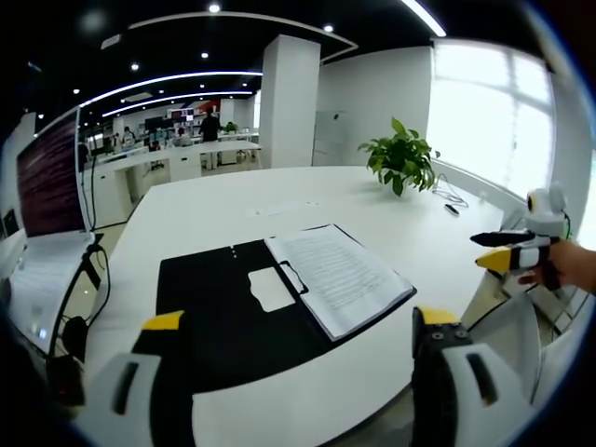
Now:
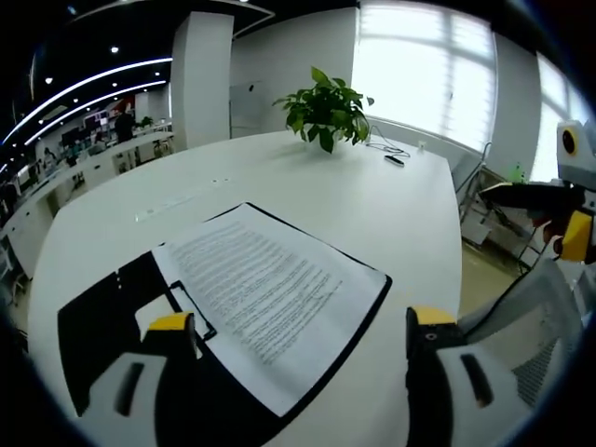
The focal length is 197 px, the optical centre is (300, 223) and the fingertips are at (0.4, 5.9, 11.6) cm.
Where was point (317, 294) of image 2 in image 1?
[370, 283]
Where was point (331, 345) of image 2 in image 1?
[373, 309]
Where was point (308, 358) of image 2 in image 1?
[358, 313]
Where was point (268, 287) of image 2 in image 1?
[343, 274]
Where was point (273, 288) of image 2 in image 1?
[345, 275]
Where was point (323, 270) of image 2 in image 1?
[376, 272]
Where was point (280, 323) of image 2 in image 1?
[346, 293]
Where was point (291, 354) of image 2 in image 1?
[349, 308]
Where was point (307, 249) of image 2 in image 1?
[369, 260]
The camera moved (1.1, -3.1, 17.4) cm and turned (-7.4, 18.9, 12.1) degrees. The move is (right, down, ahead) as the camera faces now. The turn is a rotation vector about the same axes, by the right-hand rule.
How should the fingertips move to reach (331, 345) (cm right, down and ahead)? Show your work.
Same point in image 1: (373, 309)
Lens distortion: too large to triangulate
Depth by eye: about 16.4 cm
Right of the camera: about 3.0 cm
Down from the camera: about 11.9 cm
Offset = (right, down, depth) - fingertips = (3.0, 11.9, 16.4) - (0.4, 5.9, 11.6) = (2.6, 6.0, 4.8) cm
Between the fingers? no
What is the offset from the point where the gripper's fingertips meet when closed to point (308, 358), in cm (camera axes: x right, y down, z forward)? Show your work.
Same point in image 1: (358, 313)
Lens distortion: too large to triangulate
Depth by eye: about 15.2 cm
Right of the camera: about 0.8 cm
Down from the camera: about 12.7 cm
Offset = (right, down, depth) - fingertips = (0.8, 12.7, 15.2) - (0.4, 5.9, 11.6) = (0.4, 6.8, 3.6) cm
Between the fingers? no
